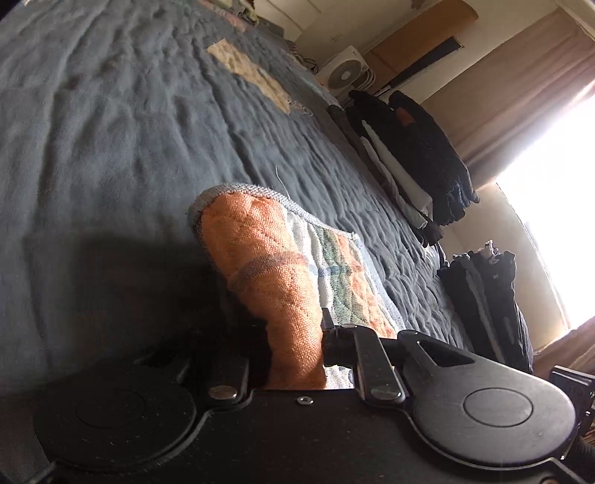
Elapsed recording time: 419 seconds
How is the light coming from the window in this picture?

Very bright and overexposed

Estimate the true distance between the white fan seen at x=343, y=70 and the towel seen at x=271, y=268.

1700 millimeters

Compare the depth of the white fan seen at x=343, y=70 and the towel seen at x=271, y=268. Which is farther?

the white fan

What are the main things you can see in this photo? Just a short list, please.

Gripper, checked cloth, grey bedspread, clothes piles, curtains, white fan-like unit

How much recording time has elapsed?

The elapsed recording time is 419 seconds.

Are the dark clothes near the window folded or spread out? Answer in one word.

Folded

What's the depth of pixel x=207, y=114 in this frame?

222 millimeters

